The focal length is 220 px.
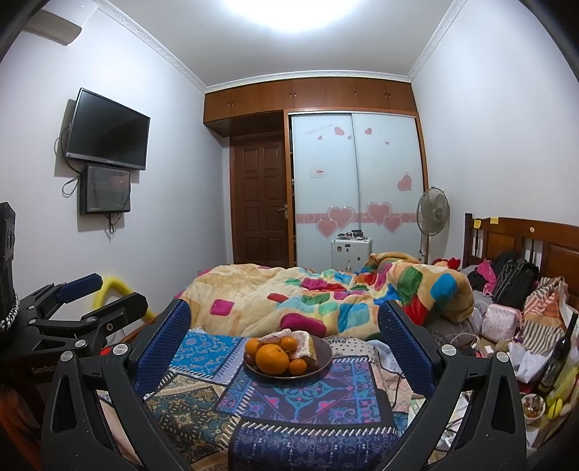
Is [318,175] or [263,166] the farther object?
[263,166]

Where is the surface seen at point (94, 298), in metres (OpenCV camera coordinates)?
(-1.138, 0.349, 0.961)

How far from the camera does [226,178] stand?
120.52 inches

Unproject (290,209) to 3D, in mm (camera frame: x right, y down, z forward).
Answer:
(83, -326, 2326)

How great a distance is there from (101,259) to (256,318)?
1.110 meters

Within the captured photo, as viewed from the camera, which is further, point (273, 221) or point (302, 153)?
point (273, 221)

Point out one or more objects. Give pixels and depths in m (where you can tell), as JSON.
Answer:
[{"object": "dark bottle", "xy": [559, 351]}, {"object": "large orange", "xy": [272, 359], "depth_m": 0.376}, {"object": "patterned cloth", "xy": [282, 406], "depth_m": 0.305}, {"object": "dark plate", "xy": [326, 357], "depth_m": 0.429}]

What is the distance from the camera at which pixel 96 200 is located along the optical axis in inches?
38.21

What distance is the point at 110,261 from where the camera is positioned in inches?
45.65

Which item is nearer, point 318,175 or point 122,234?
point 122,234

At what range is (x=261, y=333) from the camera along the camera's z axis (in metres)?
0.708

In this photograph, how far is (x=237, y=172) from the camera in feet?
9.947

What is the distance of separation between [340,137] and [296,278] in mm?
1707

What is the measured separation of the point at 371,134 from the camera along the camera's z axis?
209.9 centimetres

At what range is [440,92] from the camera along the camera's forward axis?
1345 mm

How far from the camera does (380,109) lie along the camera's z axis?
6.583 feet

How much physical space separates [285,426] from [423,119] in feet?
8.969

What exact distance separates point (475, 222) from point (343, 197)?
1.353 meters
